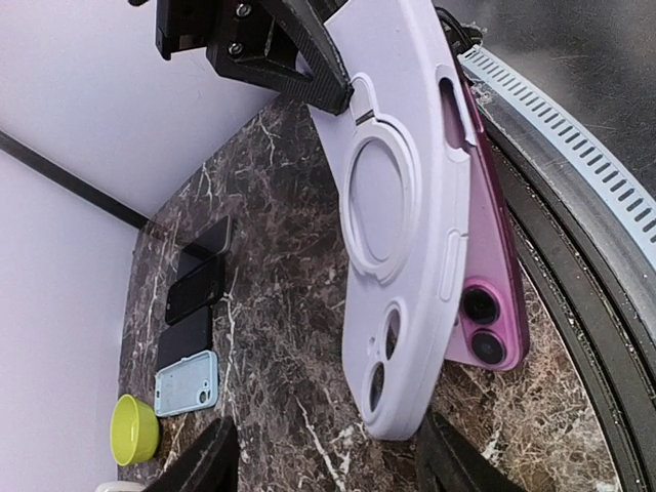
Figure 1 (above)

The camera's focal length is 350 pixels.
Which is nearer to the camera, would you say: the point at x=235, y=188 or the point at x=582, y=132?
Closer: the point at x=582, y=132
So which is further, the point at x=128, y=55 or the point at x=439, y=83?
The point at x=128, y=55 is more distant.
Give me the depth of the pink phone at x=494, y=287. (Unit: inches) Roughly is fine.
4 inches from the camera.
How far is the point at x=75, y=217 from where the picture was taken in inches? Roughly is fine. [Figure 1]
29 inches or so.
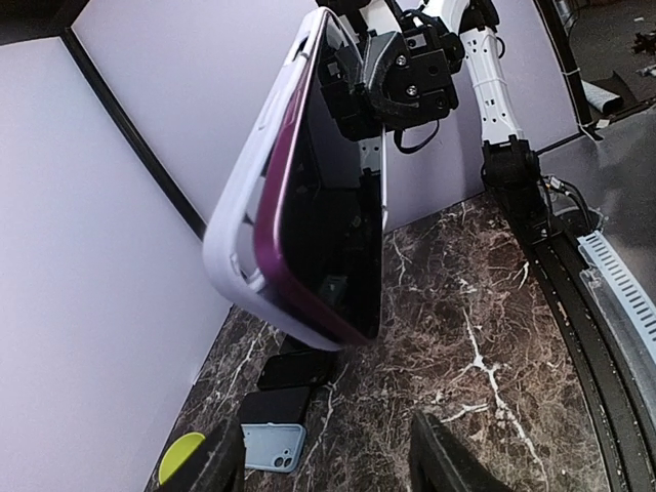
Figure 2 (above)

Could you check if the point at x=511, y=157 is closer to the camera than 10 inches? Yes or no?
No.
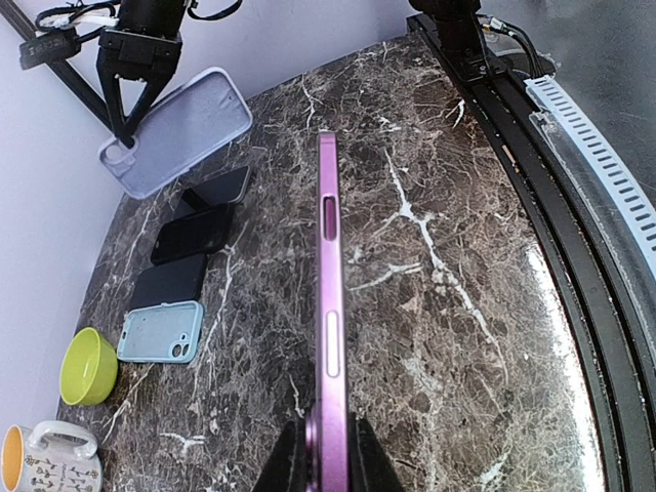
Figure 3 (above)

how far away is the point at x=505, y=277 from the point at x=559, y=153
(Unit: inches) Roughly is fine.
The distance is about 6 inches.
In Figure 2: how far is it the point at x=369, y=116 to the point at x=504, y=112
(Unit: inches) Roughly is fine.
They're about 16 inches apart.
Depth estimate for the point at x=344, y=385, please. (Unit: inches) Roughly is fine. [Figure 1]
Its depth is about 12 inches.
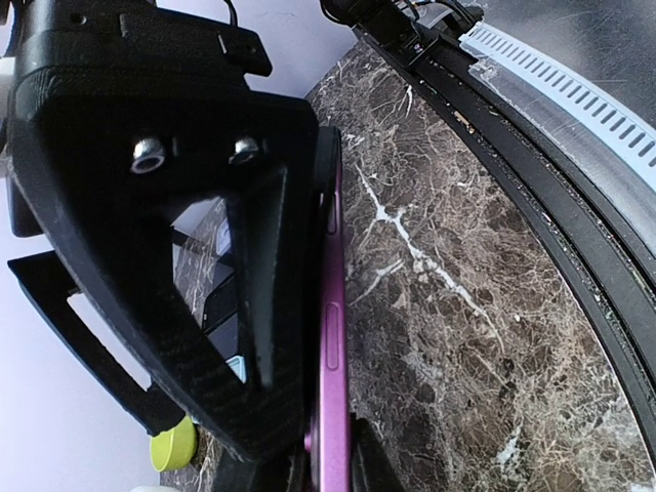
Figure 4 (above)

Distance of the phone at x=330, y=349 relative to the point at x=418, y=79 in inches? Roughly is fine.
Roughly 17 inches in a straight line.
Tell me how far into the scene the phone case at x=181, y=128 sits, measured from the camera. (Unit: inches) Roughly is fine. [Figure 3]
Approximately 12 inches.
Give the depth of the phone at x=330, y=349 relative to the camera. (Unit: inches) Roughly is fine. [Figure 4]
The phone at x=330, y=349 sits about 3 inches away.
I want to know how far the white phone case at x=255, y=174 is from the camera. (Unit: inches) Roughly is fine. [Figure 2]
It's about 3 inches away.
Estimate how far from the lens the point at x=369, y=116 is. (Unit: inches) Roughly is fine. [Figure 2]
It's about 7 inches away.
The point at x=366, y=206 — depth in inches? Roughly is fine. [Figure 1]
About 5 inches.
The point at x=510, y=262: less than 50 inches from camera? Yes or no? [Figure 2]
Yes.
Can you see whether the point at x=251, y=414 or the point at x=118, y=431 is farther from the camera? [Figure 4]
The point at x=118, y=431, by depth.
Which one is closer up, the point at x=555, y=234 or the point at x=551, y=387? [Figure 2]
Pretty sure it's the point at x=551, y=387.
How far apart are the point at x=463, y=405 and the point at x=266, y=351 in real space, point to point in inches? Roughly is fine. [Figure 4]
About 8 inches.
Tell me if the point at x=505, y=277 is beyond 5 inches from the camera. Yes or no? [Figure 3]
Yes.
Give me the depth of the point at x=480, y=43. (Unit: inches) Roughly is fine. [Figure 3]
It's about 16 inches away.
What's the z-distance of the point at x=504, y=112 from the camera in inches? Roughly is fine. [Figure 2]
The point at x=504, y=112 sits about 18 inches away.
